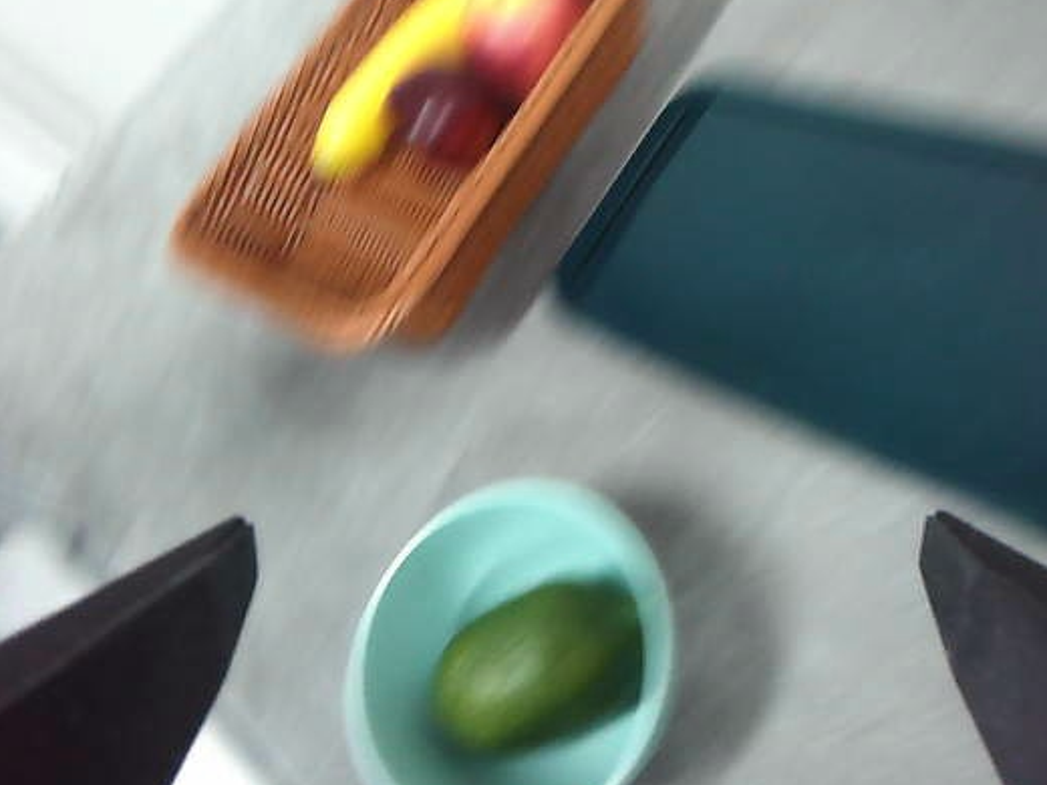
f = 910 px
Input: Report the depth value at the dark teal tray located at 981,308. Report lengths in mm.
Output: From where the picture was taken, the dark teal tray located at 981,308 is about 362 mm away.
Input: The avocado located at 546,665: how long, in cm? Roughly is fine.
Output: The actual length of the avocado located at 546,665 is close to 8 cm.
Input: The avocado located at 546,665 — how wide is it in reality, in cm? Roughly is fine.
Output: The physical width of the avocado located at 546,665 comes out to 5 cm.
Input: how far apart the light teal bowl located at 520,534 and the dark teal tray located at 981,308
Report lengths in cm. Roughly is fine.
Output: Measured in 3D, the distance from the light teal bowl located at 520,534 to the dark teal tray located at 981,308 is 20 cm.
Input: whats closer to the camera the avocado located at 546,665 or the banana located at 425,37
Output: Between the avocado located at 546,665 and the banana located at 425,37, the one closer to the camera is the avocado.
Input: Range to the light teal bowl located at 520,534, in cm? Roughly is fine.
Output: Measured from the camera, the light teal bowl located at 520,534 is 36 cm away.
